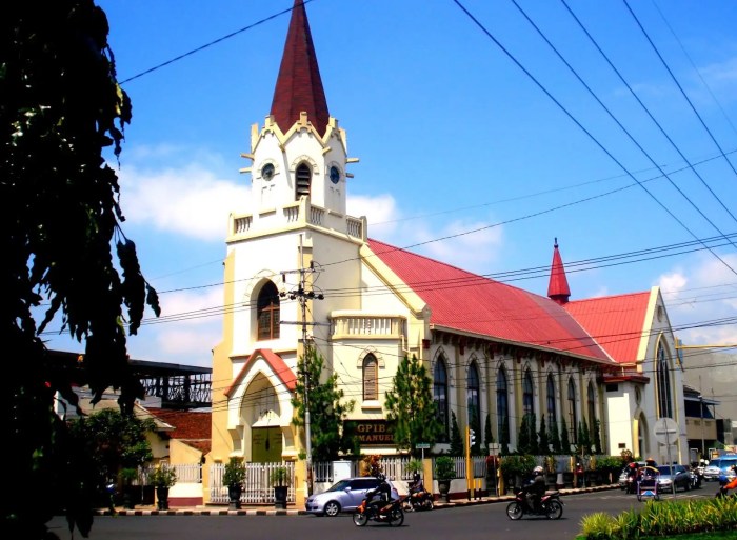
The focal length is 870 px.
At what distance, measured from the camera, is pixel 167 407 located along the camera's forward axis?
196ft

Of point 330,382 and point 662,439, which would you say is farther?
point 330,382

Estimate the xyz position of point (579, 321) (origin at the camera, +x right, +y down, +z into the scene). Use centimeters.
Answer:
(1473, 360, 6069)

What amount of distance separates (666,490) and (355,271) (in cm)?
1669

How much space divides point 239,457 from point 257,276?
764 cm

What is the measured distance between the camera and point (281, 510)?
99.8 ft

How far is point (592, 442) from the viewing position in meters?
51.7

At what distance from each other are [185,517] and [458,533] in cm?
1299

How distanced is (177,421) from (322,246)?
18.4 meters

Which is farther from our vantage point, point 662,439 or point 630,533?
point 662,439

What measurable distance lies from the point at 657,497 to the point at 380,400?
36.2ft

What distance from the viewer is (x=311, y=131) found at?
3800 centimetres

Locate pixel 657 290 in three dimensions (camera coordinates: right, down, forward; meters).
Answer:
(19.98, 1.38, 60.12)

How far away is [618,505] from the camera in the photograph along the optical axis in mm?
29609

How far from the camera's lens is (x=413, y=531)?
2117cm

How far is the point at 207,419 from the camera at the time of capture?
1993 inches

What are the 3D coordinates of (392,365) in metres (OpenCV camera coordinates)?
(0.96, 3.89, 35.31)

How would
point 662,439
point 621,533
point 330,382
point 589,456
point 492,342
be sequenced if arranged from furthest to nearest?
point 589,456, point 492,342, point 330,382, point 662,439, point 621,533

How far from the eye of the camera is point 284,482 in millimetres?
32906

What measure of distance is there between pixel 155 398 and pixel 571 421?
27864mm

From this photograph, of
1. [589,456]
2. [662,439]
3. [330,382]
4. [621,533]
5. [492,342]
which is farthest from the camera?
[589,456]

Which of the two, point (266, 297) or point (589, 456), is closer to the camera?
point (266, 297)

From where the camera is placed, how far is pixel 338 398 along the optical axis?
33.9 metres
